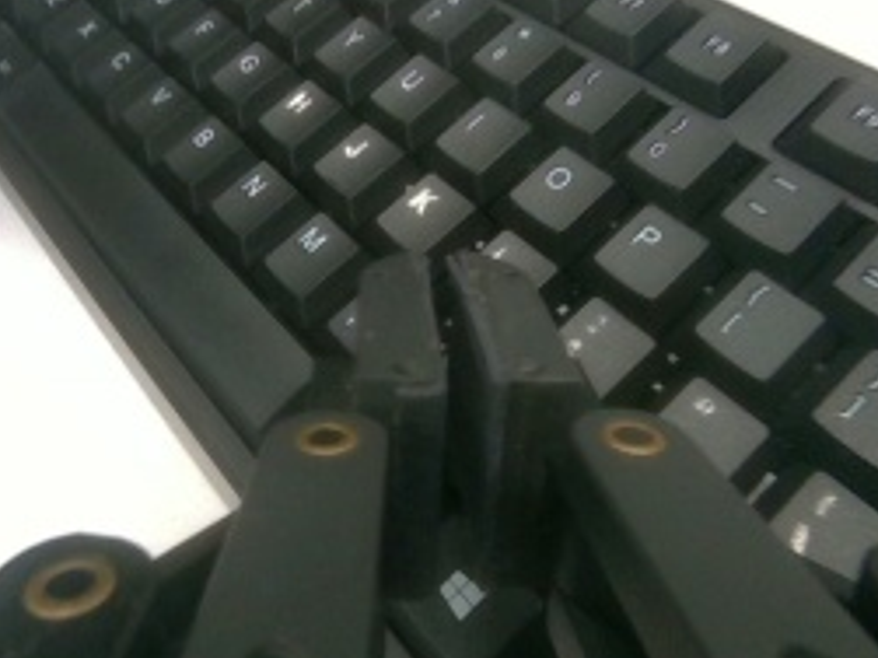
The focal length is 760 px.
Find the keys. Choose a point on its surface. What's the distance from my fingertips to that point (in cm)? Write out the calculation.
Where the fingertips would meet: at (429, 307), depth ≈ 11.2 cm
Keys: at (425, 211), depth ≈ 13.5 cm
Forward = object depth − fingertip depth = 13.5 − 11.2 = 2.3 cm
Right of the fingertips ≈ 0.1 cm
Down from the fingertips ≈ -1.5 cm
Straight-line distance = √(forward² + right² + down²) = √(2.3² + 0.1² + (-1.5)²) = 2.7 cm
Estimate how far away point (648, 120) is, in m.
0.136
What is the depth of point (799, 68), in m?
0.135
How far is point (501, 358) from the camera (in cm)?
7.6
